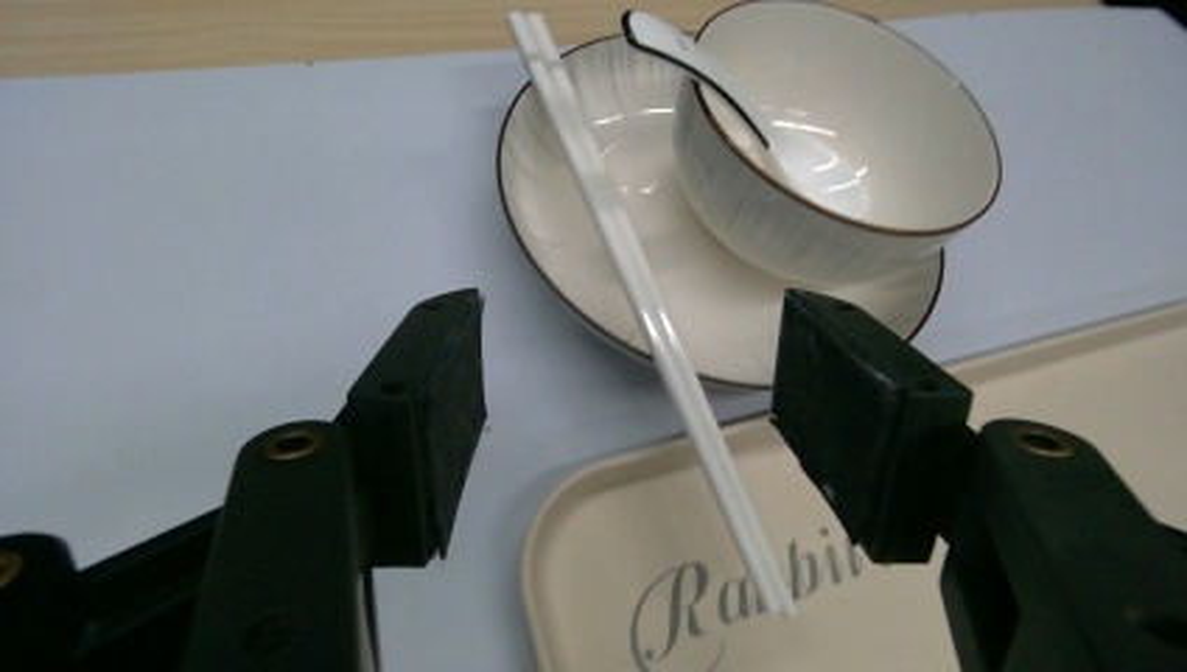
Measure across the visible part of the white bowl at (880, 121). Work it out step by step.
Actual size ≈ 10.8 cm
Edge pixels: (680, 100), (988, 203)
Apparent size = sqrt((988 - 680)^2 + (203 - 100)^2) = 325 px
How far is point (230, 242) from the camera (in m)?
0.223
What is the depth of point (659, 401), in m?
0.224
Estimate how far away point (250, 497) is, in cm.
6.4
